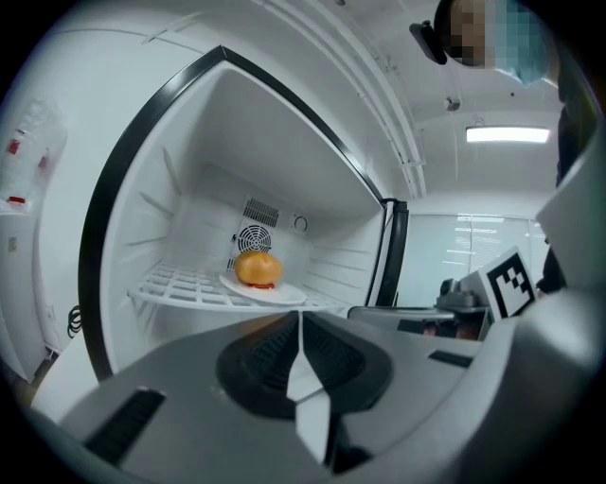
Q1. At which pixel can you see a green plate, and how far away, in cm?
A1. The camera can't see the green plate from here.

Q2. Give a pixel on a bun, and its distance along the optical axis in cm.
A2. x=258, y=267, 21.5 centimetres

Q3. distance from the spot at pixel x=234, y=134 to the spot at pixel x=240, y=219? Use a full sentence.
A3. Measured point to point, the spot at pixel x=234, y=134 and the spot at pixel x=240, y=219 are 17.5 centimetres apart.

